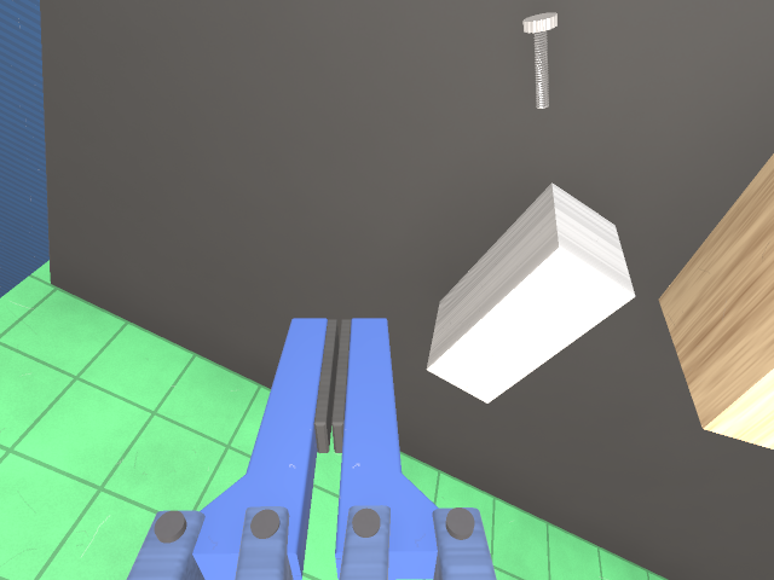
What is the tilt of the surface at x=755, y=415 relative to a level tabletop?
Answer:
0°
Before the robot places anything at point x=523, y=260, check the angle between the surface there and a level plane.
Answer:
90°
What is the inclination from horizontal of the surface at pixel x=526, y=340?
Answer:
0°
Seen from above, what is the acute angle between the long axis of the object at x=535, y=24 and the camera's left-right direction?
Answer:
77°
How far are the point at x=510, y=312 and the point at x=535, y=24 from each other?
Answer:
88 mm
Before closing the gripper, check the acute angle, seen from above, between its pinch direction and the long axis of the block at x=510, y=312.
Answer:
61°
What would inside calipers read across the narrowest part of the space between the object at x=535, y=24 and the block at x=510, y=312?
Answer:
30 mm
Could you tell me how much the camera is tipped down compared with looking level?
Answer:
48°
